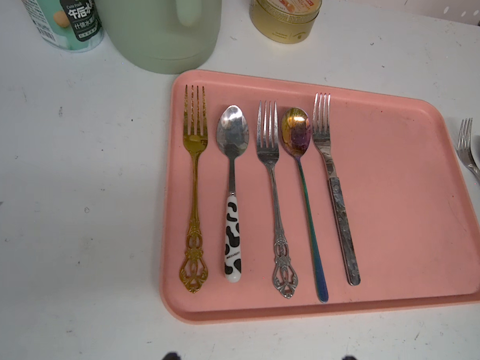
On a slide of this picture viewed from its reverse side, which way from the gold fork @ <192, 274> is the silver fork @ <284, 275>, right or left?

left

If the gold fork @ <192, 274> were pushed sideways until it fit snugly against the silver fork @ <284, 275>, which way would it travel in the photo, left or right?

right

